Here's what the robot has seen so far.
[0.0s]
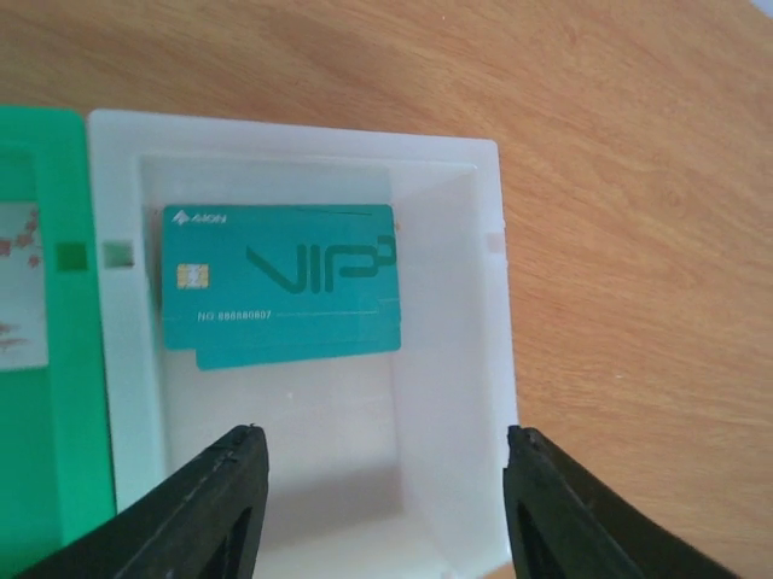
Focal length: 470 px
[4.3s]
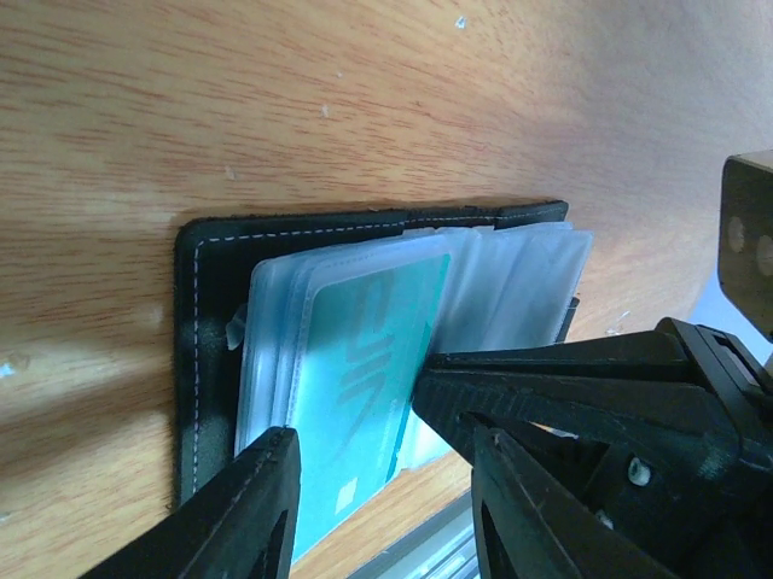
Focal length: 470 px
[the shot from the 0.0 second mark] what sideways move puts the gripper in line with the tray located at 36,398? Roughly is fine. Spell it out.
Left thirteen centimetres.
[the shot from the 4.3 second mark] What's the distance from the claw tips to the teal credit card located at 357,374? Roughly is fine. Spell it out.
Three centimetres.
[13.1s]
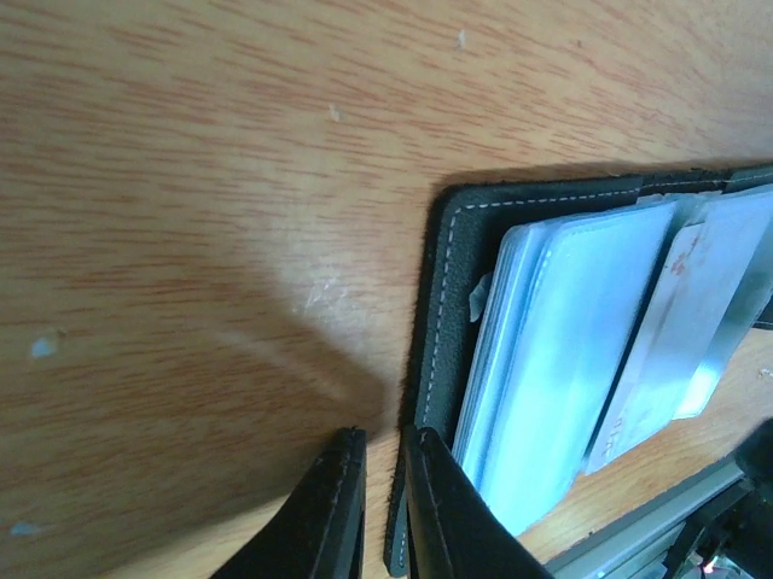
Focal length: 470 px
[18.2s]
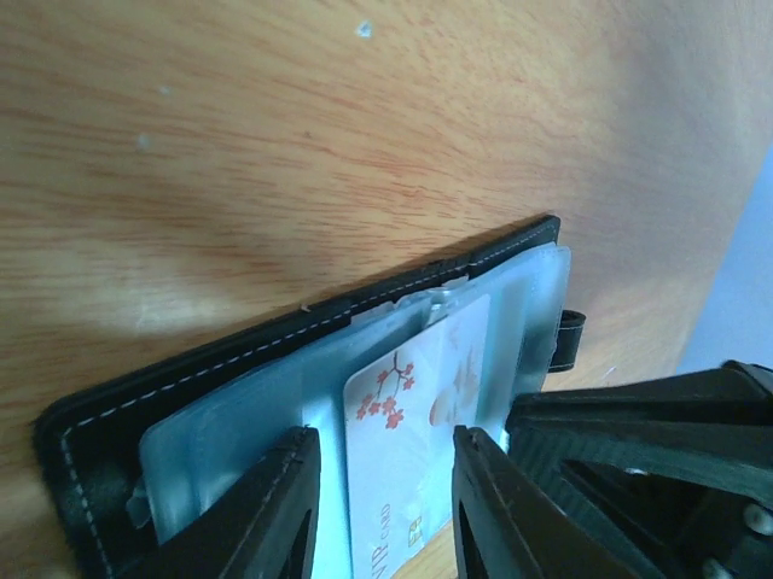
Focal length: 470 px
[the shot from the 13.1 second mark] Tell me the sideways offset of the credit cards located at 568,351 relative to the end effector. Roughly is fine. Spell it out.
Right four centimetres.
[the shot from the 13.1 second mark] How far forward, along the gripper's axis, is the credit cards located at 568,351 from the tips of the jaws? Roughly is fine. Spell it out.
Two centimetres.
